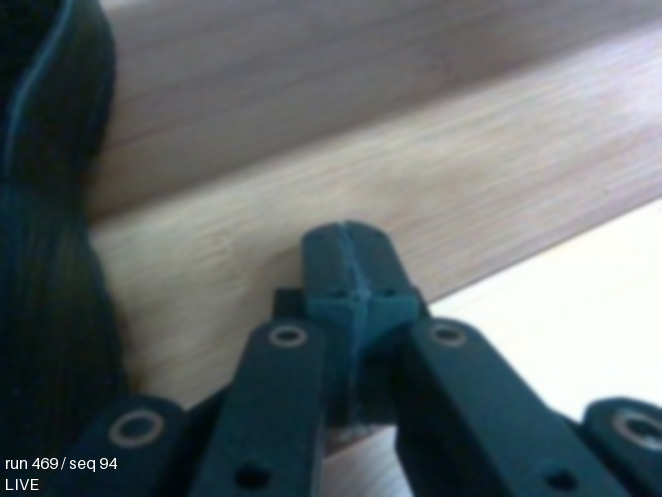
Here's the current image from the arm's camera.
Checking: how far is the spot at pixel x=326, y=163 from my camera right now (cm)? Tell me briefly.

The depth is 13.5 centimeters.

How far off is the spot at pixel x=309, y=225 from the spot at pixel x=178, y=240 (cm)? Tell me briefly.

They're about 3.6 centimeters apart.

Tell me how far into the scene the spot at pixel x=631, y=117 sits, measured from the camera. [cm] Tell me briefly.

Looks like 14.7 centimeters.

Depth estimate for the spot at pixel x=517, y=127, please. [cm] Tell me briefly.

14.3 centimeters from the camera.

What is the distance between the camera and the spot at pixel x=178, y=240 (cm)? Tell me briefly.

About 12.1 centimeters.

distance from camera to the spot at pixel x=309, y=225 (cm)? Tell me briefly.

The depth is 12.5 centimeters.

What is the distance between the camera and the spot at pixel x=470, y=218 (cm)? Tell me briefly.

Estimated at 12.7 centimeters.

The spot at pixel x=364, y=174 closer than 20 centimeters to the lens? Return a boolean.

true

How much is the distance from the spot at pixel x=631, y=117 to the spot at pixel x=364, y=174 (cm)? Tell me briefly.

Roughly 8.5 centimeters.

